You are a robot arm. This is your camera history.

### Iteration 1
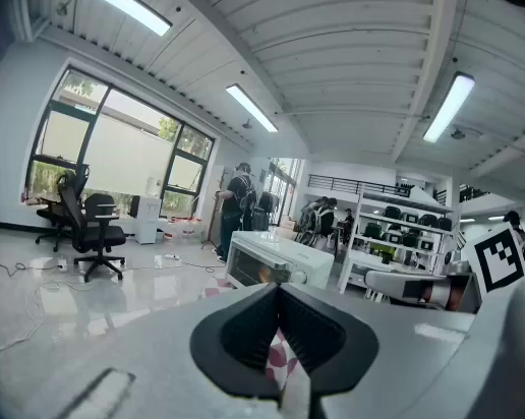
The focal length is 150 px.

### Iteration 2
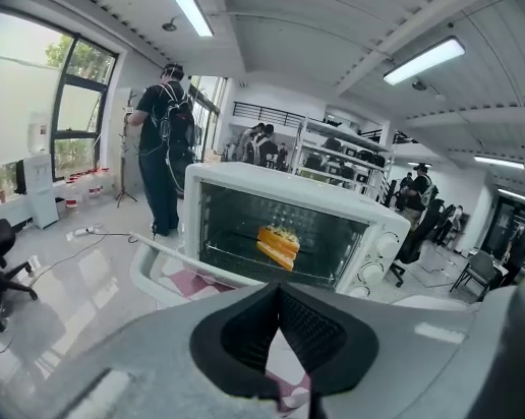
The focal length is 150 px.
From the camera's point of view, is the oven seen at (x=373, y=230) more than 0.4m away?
Nope.
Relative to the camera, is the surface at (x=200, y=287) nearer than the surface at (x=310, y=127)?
Yep.
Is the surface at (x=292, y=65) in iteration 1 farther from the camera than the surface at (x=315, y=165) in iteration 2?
Nope.
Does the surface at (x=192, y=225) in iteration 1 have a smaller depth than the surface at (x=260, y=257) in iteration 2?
Nope.
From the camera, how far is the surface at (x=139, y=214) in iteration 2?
1.91m.
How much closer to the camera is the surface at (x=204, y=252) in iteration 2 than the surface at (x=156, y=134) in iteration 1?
2.23m.
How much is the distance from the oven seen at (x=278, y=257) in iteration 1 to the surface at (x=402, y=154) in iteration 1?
3.58m.
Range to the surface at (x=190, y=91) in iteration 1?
2.27m.
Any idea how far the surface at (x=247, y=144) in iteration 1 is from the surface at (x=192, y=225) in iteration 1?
2.63m.
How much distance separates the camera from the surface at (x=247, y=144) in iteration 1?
4.18m.
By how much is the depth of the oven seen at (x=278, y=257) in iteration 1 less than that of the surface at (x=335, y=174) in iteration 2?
2.21m.
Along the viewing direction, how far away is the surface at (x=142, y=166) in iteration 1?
2.52m.
